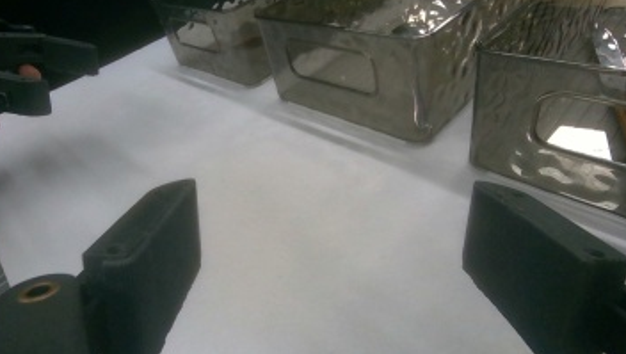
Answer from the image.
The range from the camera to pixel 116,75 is 18.6 inches.
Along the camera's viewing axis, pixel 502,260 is 3.5 inches out.
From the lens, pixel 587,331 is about 2.8 inches away.
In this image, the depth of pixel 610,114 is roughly 9.9 inches.
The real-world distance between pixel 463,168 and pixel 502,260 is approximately 6.5 inches.
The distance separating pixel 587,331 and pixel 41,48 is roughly 14.1 inches.
